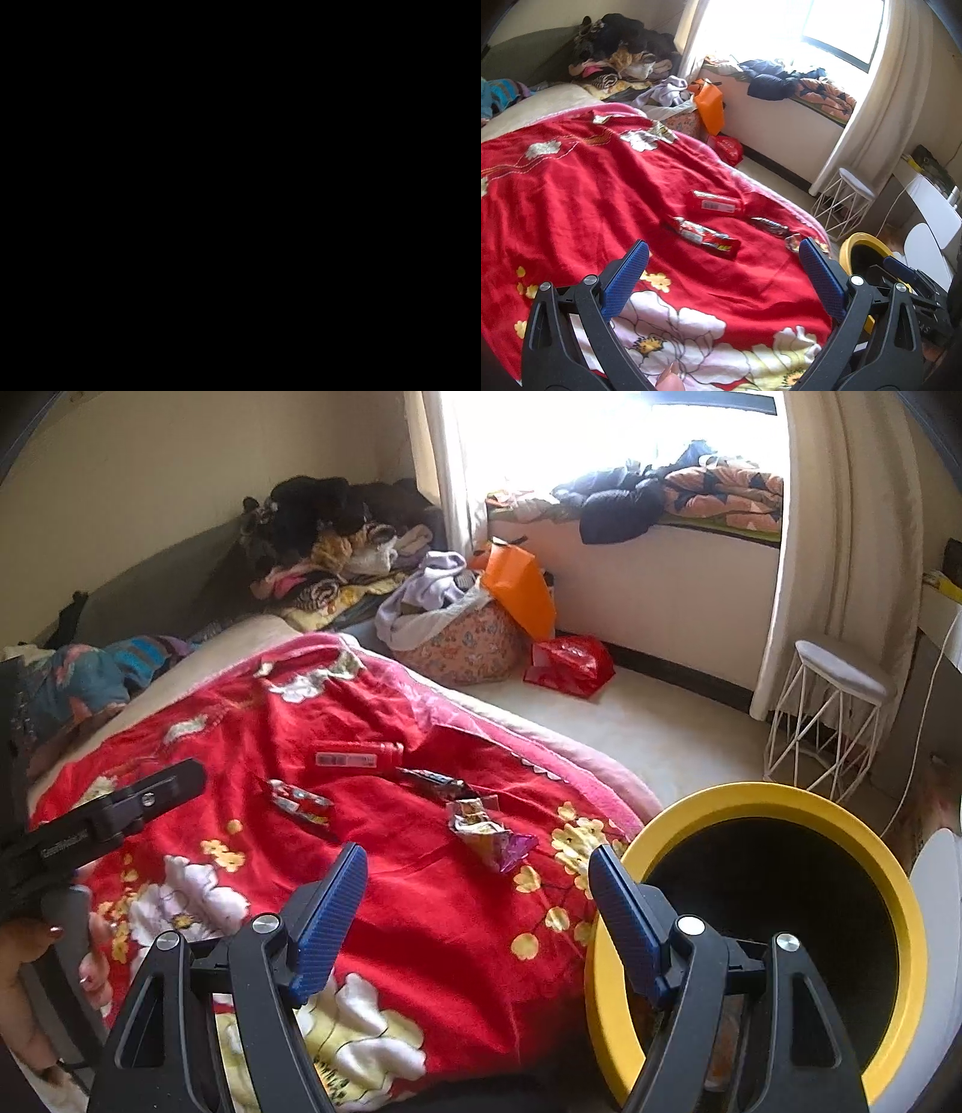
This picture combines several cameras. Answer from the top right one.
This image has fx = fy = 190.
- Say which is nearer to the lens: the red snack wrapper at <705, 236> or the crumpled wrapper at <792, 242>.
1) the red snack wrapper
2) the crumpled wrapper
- 1
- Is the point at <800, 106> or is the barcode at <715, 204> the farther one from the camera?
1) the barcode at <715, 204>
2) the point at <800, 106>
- 2
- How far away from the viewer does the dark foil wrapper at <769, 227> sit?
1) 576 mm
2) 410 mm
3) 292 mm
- 3
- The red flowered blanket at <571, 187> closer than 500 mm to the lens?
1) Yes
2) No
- 1
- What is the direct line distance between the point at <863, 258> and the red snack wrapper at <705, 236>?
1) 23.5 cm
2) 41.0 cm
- 2
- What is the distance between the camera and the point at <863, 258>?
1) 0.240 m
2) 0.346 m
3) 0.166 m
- 2
